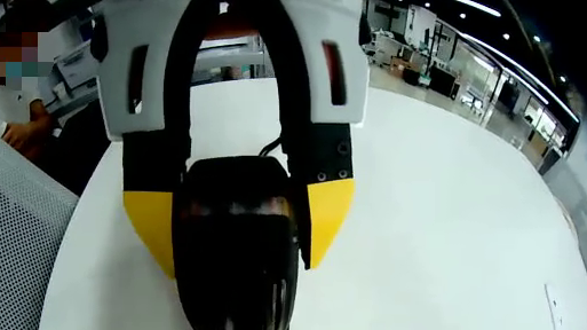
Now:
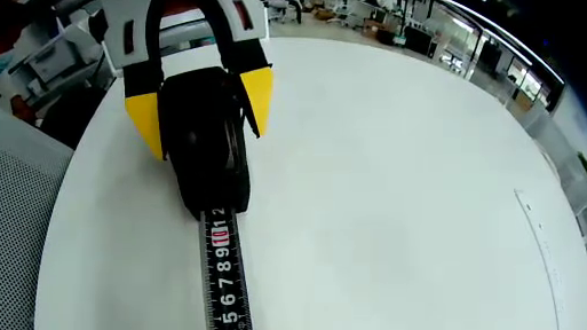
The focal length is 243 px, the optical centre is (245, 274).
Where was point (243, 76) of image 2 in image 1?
[311, 189]
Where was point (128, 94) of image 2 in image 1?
[128, 186]
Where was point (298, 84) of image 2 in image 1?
hidden
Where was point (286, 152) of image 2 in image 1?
[335, 270]
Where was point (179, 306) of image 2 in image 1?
out of view
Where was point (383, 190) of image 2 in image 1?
[433, 326]
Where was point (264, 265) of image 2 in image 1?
out of view
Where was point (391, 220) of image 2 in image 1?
out of view
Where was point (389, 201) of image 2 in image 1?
out of view
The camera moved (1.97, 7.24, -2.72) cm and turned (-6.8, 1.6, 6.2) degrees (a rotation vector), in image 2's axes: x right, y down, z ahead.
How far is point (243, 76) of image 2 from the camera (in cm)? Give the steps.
Same point in image 1: (311, 189)
Lens distortion: too large to triangulate
Depth by eye ≈ 10.8 cm
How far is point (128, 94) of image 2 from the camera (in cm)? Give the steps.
Same point in image 1: (128, 186)
Lens distortion: too large to triangulate
Depth by eye ≈ 10.4 cm
